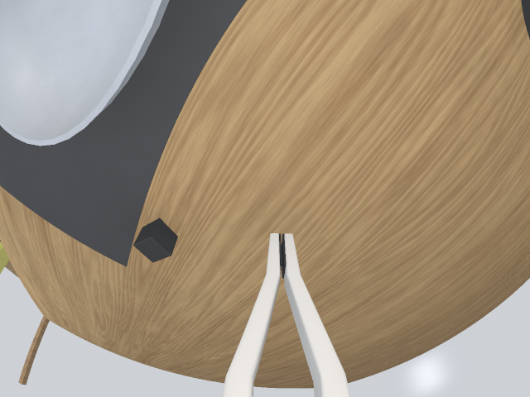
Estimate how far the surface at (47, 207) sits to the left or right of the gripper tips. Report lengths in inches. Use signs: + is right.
-9
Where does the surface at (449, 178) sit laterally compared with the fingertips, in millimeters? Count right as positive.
132
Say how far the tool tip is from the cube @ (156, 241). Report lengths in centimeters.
8
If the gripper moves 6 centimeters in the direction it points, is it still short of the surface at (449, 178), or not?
No
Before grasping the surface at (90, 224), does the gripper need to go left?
Yes
